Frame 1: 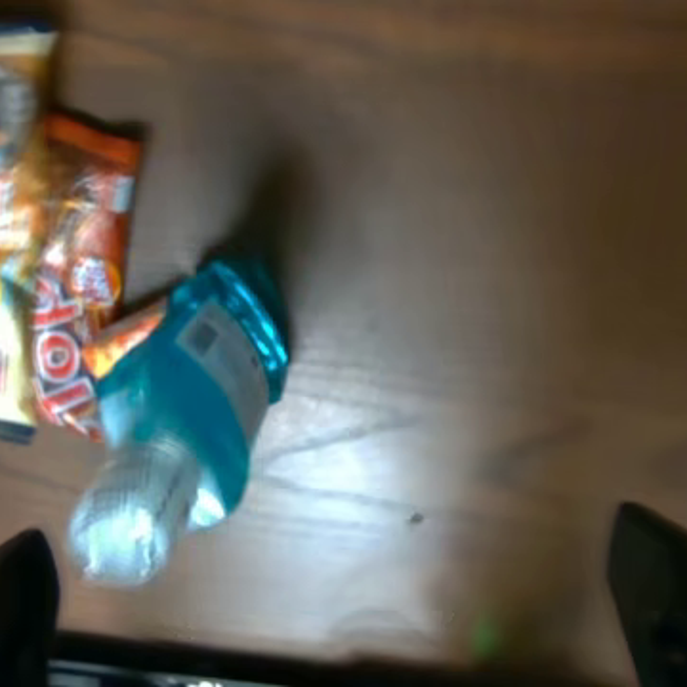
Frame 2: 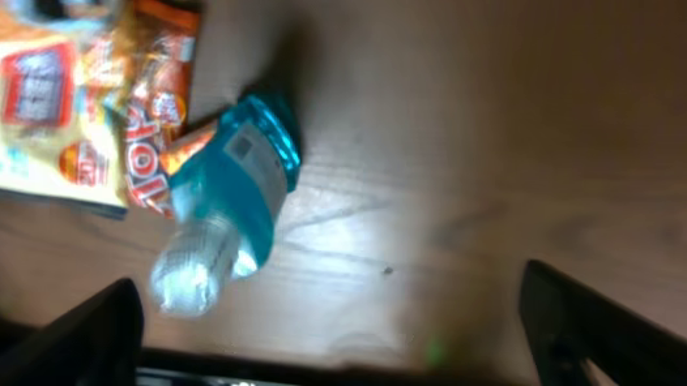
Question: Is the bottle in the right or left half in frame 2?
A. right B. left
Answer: B

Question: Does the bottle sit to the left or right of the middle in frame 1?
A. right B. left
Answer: B

